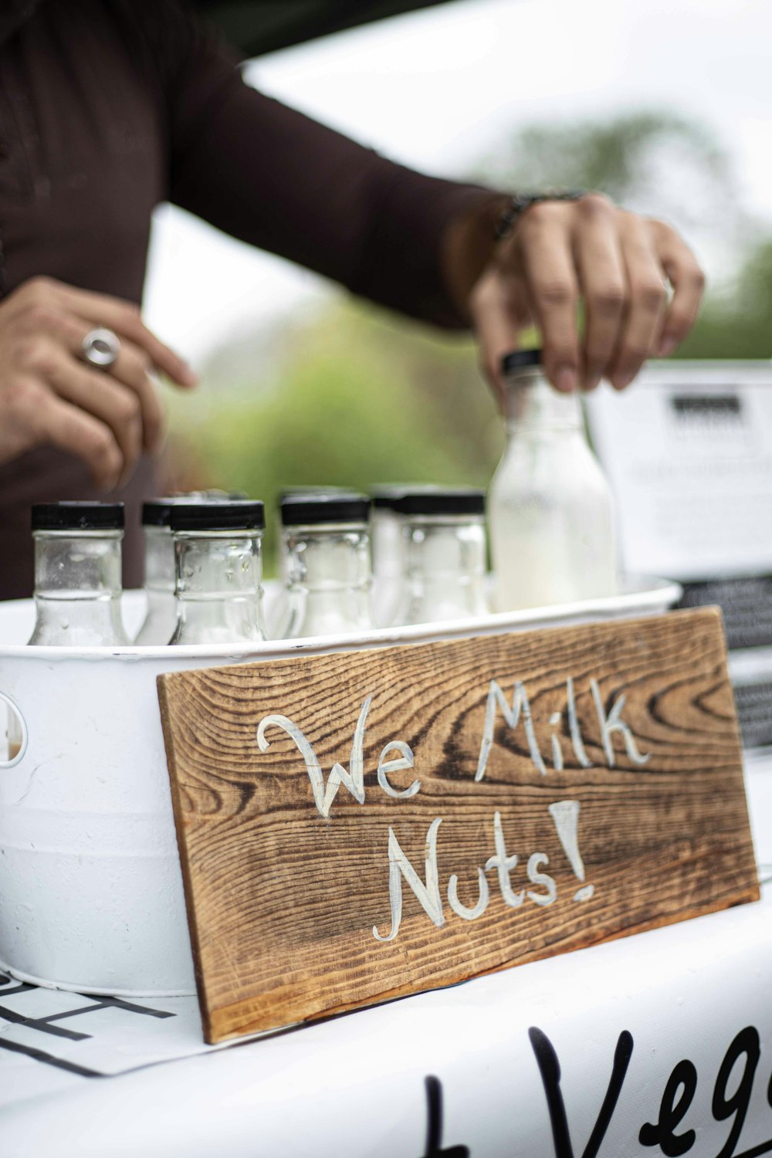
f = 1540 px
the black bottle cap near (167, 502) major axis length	4.2 centimeters
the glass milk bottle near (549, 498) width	5.6 centimeters
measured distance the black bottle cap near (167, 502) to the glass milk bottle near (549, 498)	18.3 centimeters
